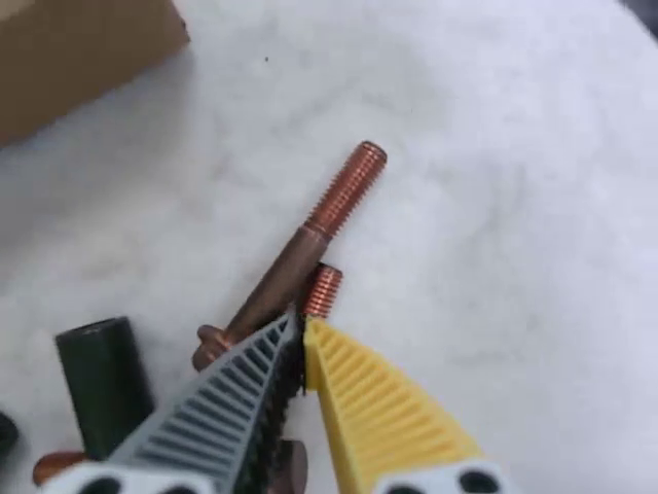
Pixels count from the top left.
Input: What's the depth of the spot at pixel (x=190, y=28) in this frame (centimetres)?
Output: 12.9
Input: Range to the copper bolt seen at (x=324, y=291) (centimetres)?
Output: 12.5
Input: Say which is nearer to the lens: the spot at pixel (x=489, y=464) or the spot at pixel (x=5, y=439).
Output: spot at pixel (x=489, y=464)
Input: Tell me the distance from the viewpoint to the spot at pixel (x=452, y=373). Use centimetres.
Output: 13.4
Input: distance from camera to the spot at pixel (x=474, y=263) (centimetres)?
Output: 13.4
Input: What's the camera's distance to the spot at pixel (x=422, y=254) (centimetres)?
Output: 13.3
Input: In this picture, how far from the camera is the spot at pixel (x=64, y=422) (centimetres)?
Output: 12.8
Input: Now find how far the spot at pixel (x=452, y=373) is from the copper bolt seen at (x=324, y=291). Use centimetres.
Output: 4.5
